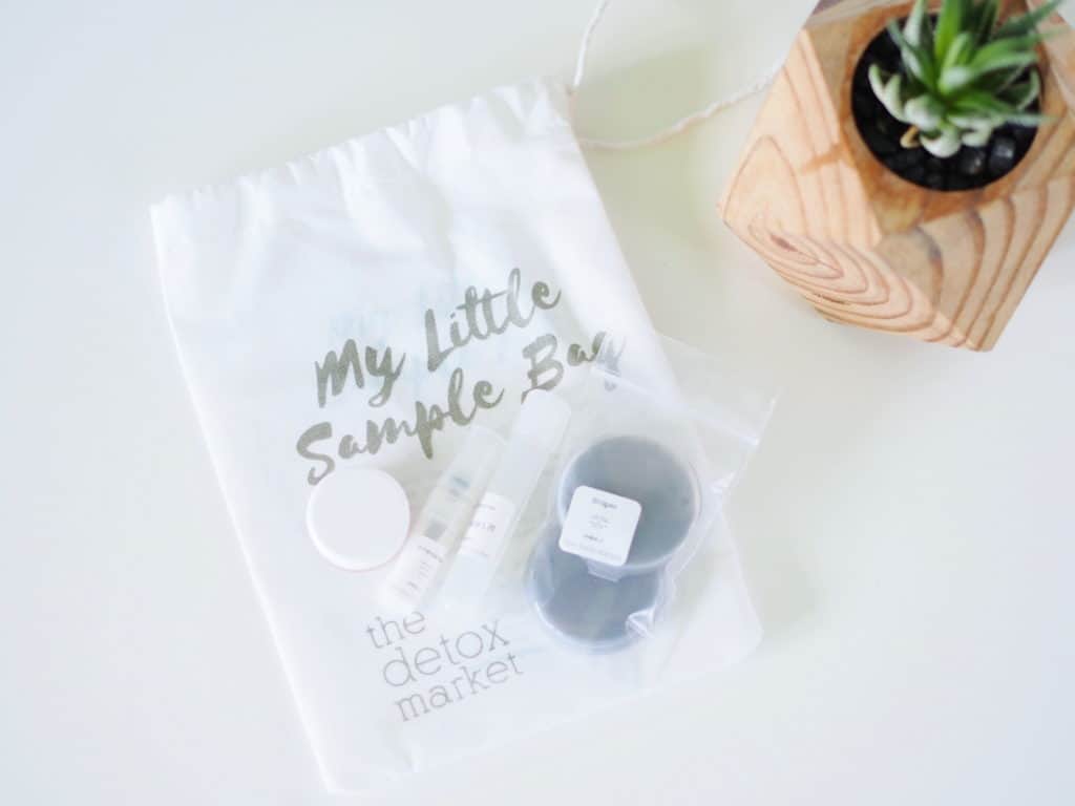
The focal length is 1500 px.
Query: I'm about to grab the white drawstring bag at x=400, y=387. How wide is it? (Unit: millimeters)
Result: 145 mm
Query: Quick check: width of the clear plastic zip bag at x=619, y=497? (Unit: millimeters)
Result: 66 mm
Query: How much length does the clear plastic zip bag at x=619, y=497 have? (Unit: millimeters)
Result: 98 mm
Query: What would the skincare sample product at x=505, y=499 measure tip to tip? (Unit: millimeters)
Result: 73 mm
